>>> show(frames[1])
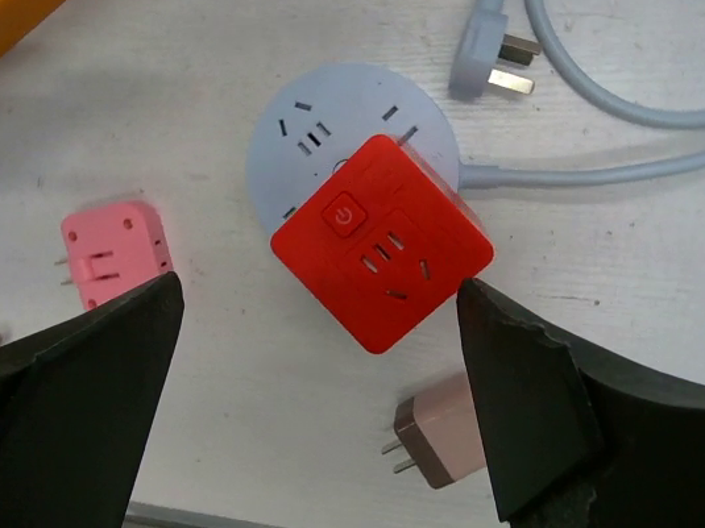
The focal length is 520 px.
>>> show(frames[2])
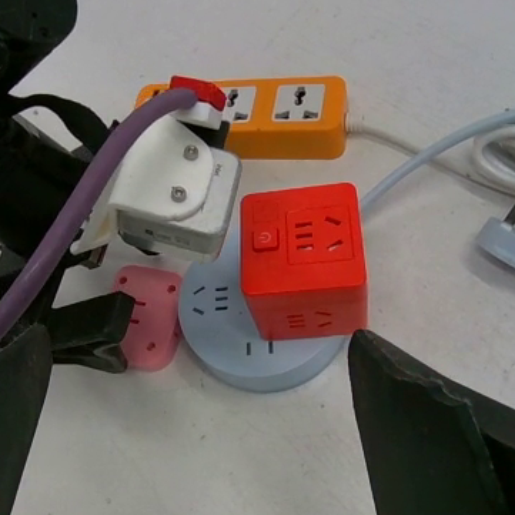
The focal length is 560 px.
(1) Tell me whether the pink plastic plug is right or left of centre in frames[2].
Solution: left
